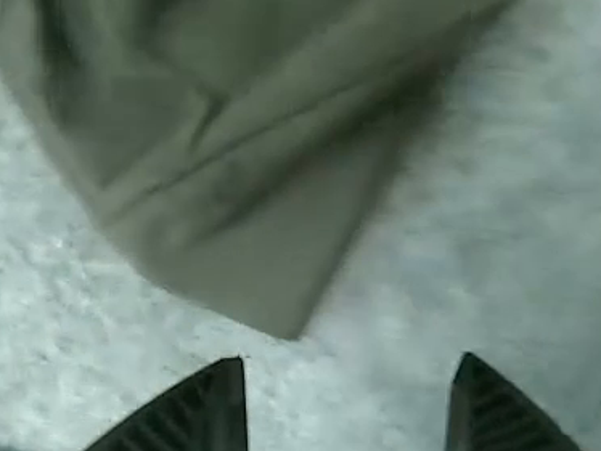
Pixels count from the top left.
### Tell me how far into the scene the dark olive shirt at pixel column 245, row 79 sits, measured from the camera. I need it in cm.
17.3 cm

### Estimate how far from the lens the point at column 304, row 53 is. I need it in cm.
17.0 cm

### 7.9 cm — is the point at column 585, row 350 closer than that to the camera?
No

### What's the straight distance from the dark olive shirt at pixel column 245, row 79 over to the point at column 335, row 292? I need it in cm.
5.7 cm

